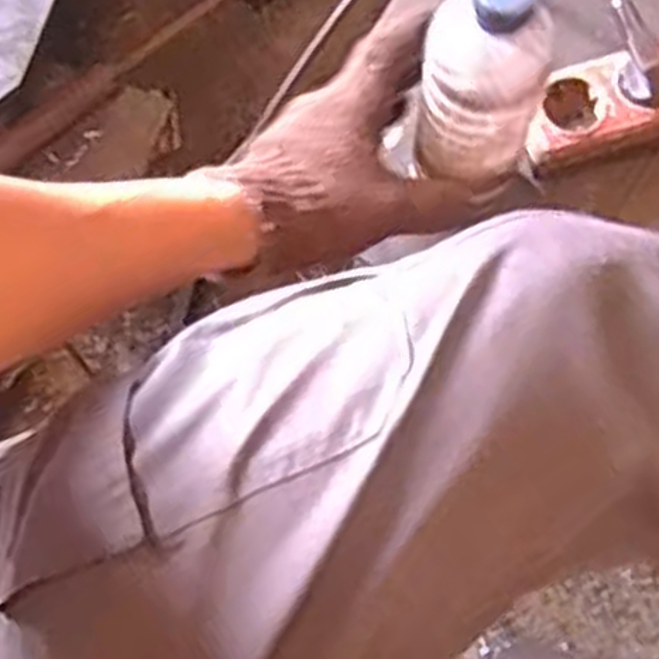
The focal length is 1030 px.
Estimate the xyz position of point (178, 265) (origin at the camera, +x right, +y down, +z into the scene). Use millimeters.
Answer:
(-69, -29, 481)

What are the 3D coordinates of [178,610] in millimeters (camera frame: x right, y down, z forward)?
(-57, 107, 389)

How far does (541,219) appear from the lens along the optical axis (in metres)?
0.416

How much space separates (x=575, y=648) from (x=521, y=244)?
69.1cm

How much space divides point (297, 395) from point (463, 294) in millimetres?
74

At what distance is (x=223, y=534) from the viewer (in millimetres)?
388

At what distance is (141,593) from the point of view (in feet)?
1.279

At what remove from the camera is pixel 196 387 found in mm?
407

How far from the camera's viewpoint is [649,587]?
98.4 centimetres

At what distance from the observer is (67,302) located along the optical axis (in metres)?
0.439

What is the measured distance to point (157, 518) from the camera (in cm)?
39.0

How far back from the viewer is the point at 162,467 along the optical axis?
1.288ft

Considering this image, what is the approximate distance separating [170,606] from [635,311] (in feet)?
0.699

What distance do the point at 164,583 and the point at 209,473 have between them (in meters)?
0.045

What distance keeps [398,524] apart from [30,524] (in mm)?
139

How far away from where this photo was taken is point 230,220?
1.601 feet

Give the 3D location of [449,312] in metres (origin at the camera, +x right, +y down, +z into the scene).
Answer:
(0.046, -0.006, 0.389)

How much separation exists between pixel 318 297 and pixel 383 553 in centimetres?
10.7
